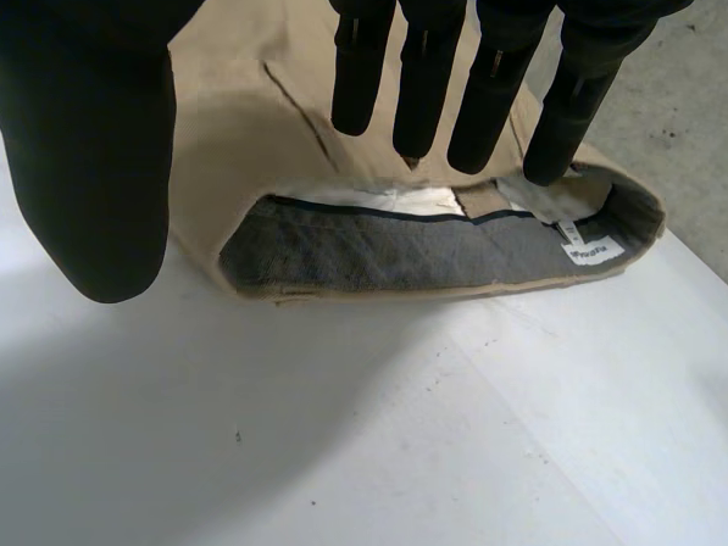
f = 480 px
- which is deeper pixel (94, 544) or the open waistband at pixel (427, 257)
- The open waistband at pixel (427, 257).
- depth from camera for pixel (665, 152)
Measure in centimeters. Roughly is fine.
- ~59 centimeters.
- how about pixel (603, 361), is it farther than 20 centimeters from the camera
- Yes.
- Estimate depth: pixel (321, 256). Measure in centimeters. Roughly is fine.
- ~18 centimeters.
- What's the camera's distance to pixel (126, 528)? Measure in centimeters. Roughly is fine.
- ~9 centimeters.
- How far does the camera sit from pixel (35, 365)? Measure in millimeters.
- ~102 millimeters.
